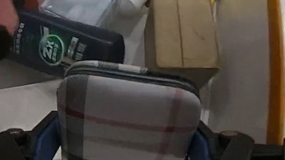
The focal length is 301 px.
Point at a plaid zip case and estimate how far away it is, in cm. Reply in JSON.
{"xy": [128, 122], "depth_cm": 10.9}
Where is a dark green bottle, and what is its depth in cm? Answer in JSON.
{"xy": [64, 46], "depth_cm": 19.1}
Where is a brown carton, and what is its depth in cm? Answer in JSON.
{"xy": [182, 30], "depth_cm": 19.9}
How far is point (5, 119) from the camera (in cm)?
19.7
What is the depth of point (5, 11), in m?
0.118
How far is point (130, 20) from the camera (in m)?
0.269
